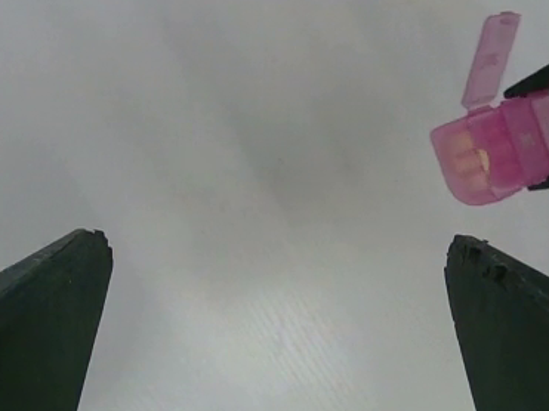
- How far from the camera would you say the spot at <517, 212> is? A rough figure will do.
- approximately 46 cm
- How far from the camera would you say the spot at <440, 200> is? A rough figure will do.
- approximately 42 cm
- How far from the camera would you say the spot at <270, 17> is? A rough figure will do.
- approximately 39 cm
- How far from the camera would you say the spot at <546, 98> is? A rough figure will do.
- approximately 27 cm
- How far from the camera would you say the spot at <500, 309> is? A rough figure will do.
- approximately 11 cm
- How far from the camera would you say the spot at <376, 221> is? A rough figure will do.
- approximately 39 cm
